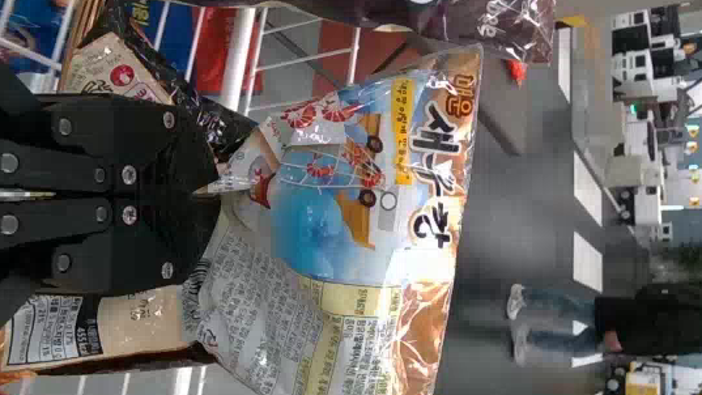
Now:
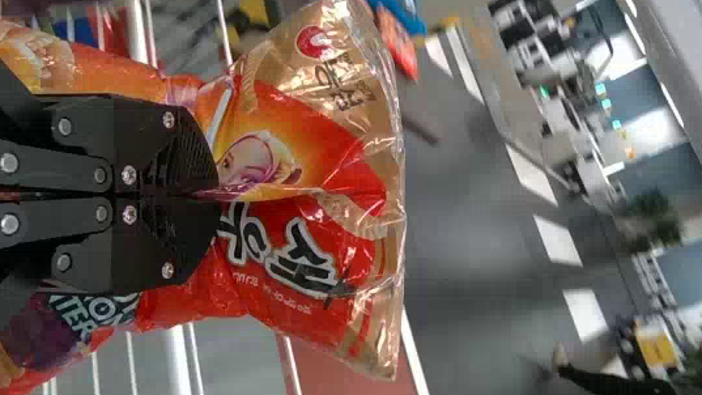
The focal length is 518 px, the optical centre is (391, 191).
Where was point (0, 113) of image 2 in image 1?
on the gripper
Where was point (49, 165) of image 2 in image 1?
on the gripper
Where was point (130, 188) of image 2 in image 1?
on the gripper
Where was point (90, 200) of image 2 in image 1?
on the gripper
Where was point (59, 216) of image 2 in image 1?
on the gripper
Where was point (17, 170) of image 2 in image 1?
on the gripper
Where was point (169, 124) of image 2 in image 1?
on the gripper
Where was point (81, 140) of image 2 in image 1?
on the gripper
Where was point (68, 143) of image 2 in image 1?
on the gripper
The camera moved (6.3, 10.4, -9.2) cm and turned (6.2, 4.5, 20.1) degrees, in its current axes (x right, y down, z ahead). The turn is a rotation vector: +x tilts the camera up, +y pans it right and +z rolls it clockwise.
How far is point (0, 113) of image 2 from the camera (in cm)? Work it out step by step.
In image 1: it moves with the camera, so can't triangulate
Depth ~ 9.9 cm
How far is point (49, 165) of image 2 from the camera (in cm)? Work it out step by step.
In image 1: it moves with the camera, so can't triangulate
Depth ~ 10.3 cm
